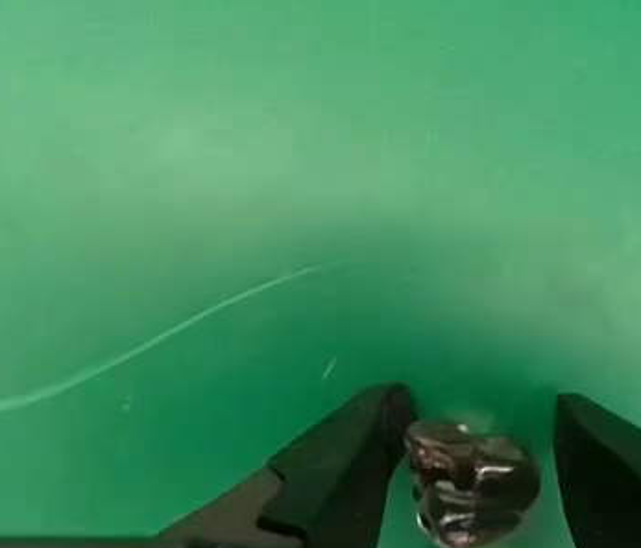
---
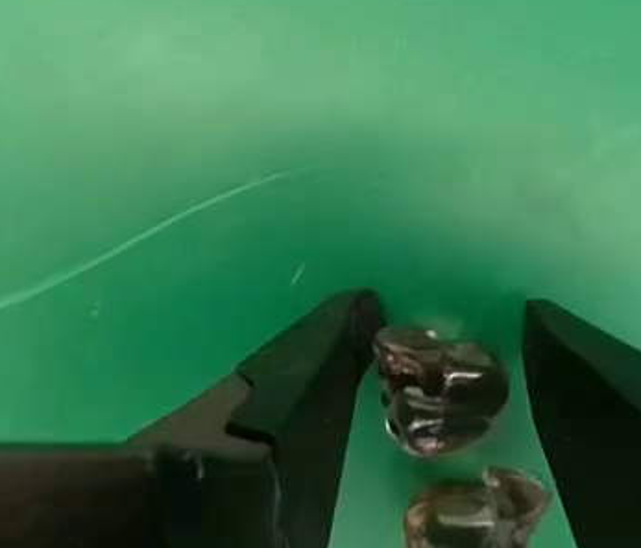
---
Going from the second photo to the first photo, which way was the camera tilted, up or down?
up

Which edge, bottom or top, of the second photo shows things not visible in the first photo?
bottom

